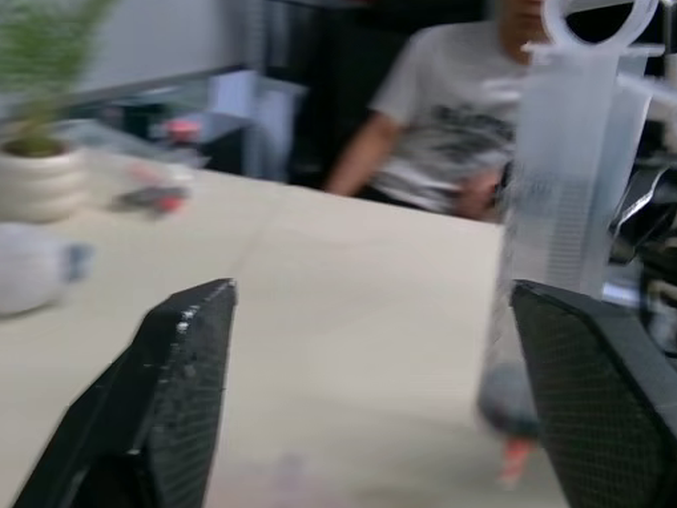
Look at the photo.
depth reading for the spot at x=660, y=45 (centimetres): 20.8
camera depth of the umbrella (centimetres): Not found
